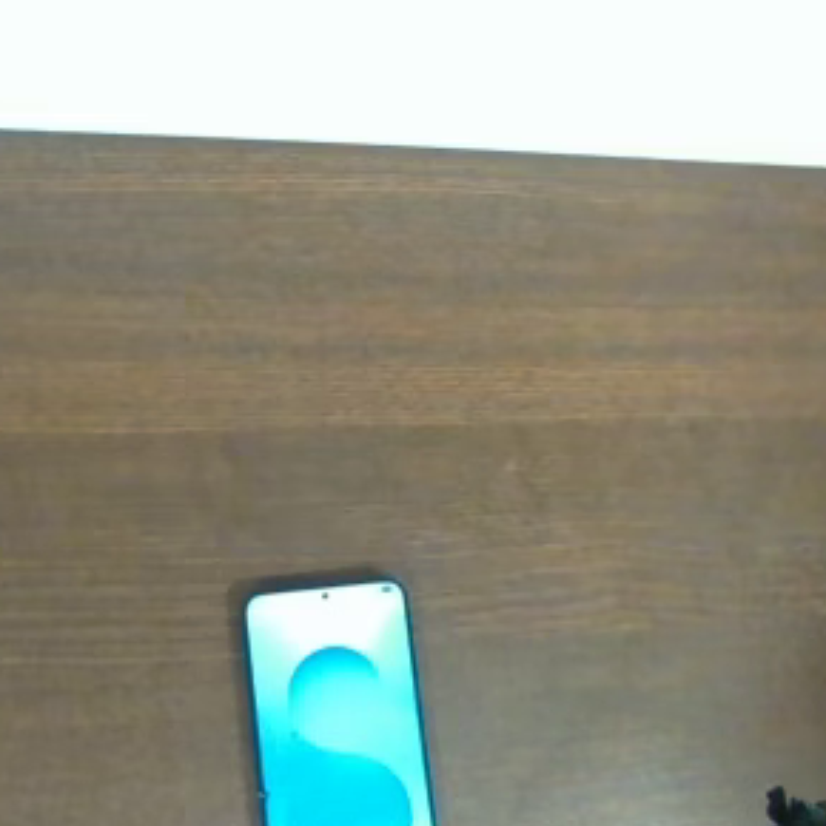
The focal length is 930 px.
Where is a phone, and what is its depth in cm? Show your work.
Location: (331, 659)
Edge pixels: (261, 778), (425, 760)
Size in the image = sqrt((425 - 261)**2 + (778 - 760)**2) = 165 px
Physical size ~ 7.3 cm
Depth = focal length * physical size / size in the image = 930 * 7.3 / 165 = 41.1 cm
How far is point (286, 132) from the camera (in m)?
0.46
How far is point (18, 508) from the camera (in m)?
0.41
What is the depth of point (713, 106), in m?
0.47
